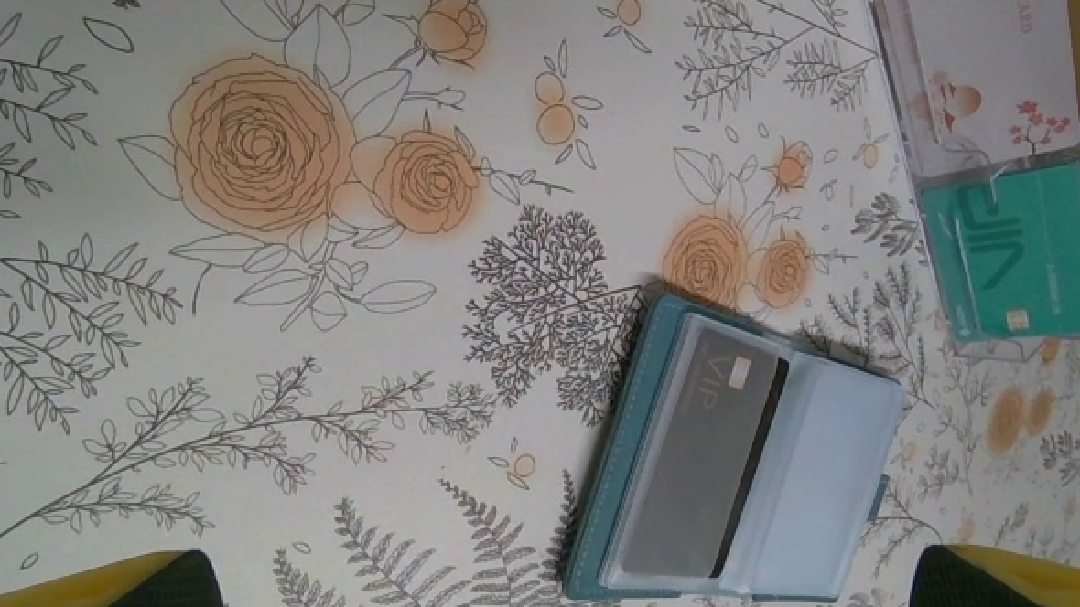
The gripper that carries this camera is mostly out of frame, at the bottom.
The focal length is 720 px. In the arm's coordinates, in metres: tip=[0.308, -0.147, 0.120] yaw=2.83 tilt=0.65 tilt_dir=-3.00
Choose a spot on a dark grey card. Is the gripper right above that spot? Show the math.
Dark grey card: pixel (709, 452)
Going straight down, the gripper lands at: (323, 397)
Gap right in the picture ≈ 0.127 m
Gap up in the picture ≈ -0.040 m
Picture right, in the arm's axes = (cos(yaw), sin(yaw)) = (cos(2.83), sin(2.83)) = (-0.952, 0.307)
Picture up, in the arm's axes = (-sin(yaw), cos(yaw)) = (-0.307, -0.952)
Move = gap right · picture right + gap up · picture up = 0.127 · (-0.952, 0.307) + (-0.040) · (-0.307, -0.952) = (-0.109, 0.077) m
Goal = tip + move = (0.308, -0.147) + (-0.109, 0.077) = (0.199, -0.070) m
Length of the move = √((-0.109)² + 0.077²) = 0.133 m
Lined up (within 0.02 m)? 0.133 ≥ 0.02, so no
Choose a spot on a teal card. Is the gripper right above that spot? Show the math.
Teal card: pixel (1013, 236)
Going straight down, the gripper lands at: (323, 397)
Gap right in the picture ≈ 0.282 m
Gap up in the picture ≈ 0.028 m
Picture right, in the arm's axes = (cos(yaw), sin(yaw)) = (cos(2.83), sin(2.83)) = (-0.952, 0.307)
Picture up, in the arm's axes = (-sin(yaw), cos(yaw)) = (-0.307, -0.952)
Move = gap right · picture right + gap up · picture up = 0.282 · (-0.952, 0.307) + 0.028 · (-0.307, -0.952) = (-0.277, 0.060) m
Goal = tip + move = (0.308, -0.147) + (-0.277, 0.060) = (0.031, -0.087) m
Length of the move = √((-0.277)² + 0.060²) = 0.283 m
Lined up (within 0.02 m)? 0.283 ≥ 0.02, so no
